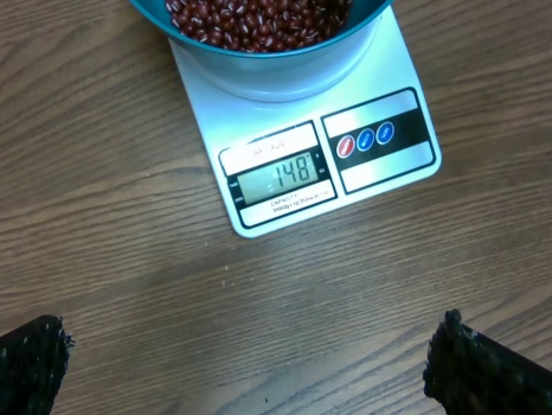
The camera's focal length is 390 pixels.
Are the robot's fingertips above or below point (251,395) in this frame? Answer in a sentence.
The robot's fingertips appear above point (251,395) in the frame.
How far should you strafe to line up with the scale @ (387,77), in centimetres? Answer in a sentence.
Seen from the wrist camera, the scale @ (387,77) is offset from the fingertips by 9.0 centimetres to the right.
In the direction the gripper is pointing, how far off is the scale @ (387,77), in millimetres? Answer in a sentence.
Looking down the gripper's axis, the fingertips are behind the scale @ (387,77) by 201 millimetres.
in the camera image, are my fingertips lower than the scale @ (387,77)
Yes.
